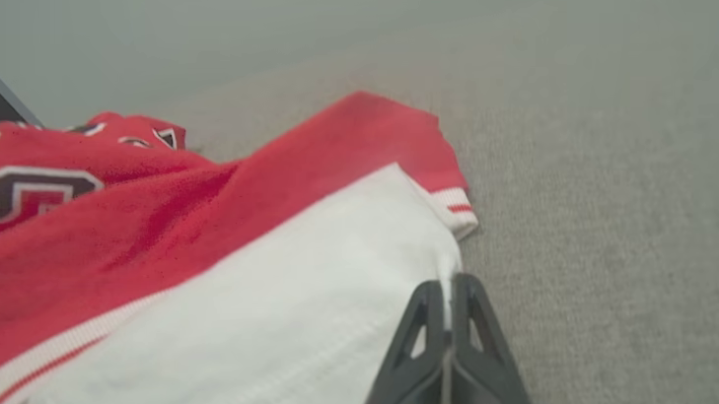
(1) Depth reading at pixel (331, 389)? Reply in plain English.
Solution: The distance from the camera to pixel (331, 389) is 11.3 centimeters.
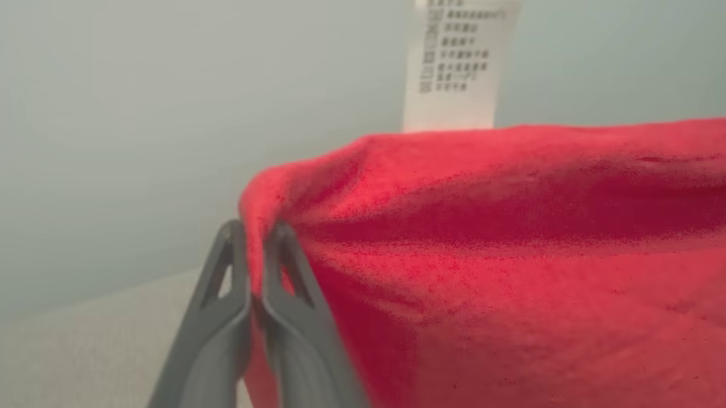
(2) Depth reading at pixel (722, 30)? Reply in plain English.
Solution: The distance from the camera to pixel (722, 30) is 127.6 centimeters.
